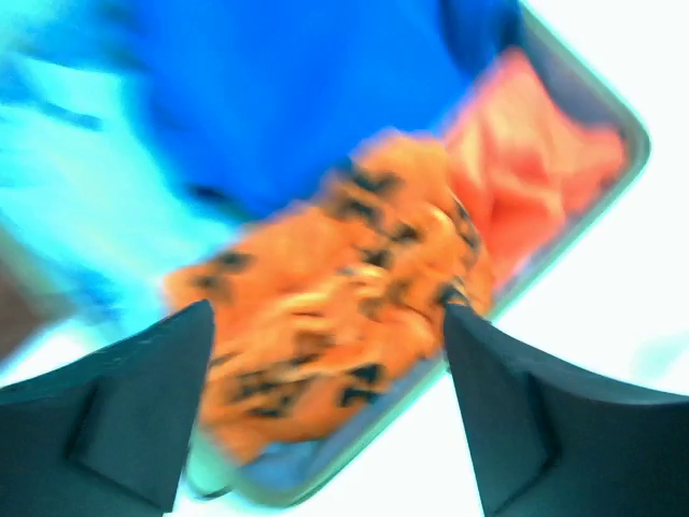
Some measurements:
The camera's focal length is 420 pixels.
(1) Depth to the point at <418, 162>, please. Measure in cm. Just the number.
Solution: 27.6
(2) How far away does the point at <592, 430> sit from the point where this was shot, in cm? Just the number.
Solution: 6.0
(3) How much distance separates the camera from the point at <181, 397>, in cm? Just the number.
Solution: 11.8
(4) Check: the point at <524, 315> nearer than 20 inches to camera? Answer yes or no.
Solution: yes
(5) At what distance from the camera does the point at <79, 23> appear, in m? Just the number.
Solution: 0.333
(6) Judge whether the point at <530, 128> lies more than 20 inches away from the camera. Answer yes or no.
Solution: no
